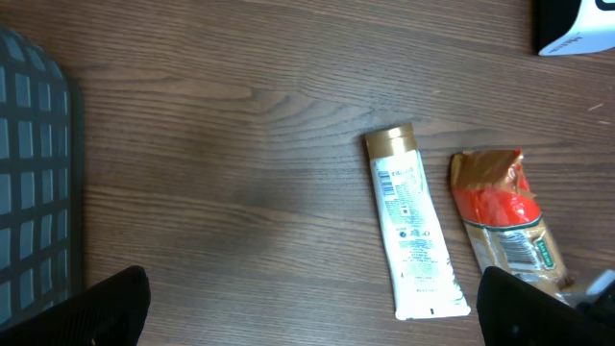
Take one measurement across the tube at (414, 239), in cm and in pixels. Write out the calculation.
True size ≈ 20.0 cm
Endpoints: (388, 130), (434, 317)
Apparent size = √((434 - 388)² + (317 - 130)²) = 193 px
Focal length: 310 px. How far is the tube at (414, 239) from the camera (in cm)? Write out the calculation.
Distance from the camera = focal length · true size / apparent size = 310 · 20.0 / 193 = 32.1 cm
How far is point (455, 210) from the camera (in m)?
0.353
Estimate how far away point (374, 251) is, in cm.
34.8
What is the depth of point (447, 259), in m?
0.315
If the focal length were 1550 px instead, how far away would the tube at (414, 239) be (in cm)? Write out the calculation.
Distance from the camera = focal length · true size / apparent size = 1550 · 20.0 / 193 = 160.6 cm
